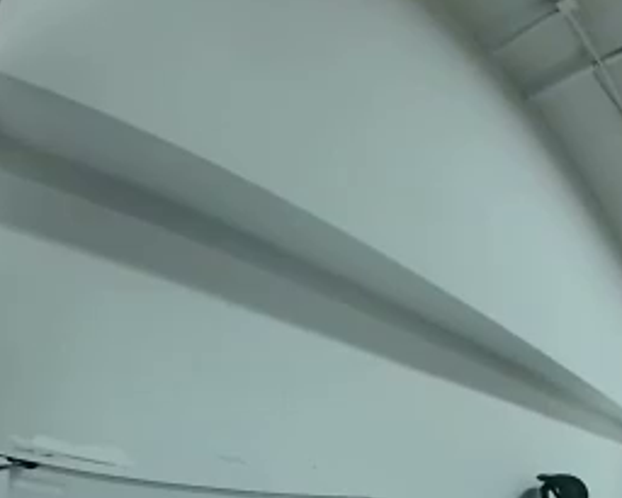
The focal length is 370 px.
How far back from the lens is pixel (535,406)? 116.1 centimetres
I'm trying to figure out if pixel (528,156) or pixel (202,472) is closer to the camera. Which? pixel (202,472)
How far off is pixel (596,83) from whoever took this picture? 174.0 centimetres
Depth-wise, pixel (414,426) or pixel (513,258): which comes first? pixel (414,426)
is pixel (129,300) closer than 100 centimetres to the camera yes
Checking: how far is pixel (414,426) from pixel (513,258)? 67.7 centimetres
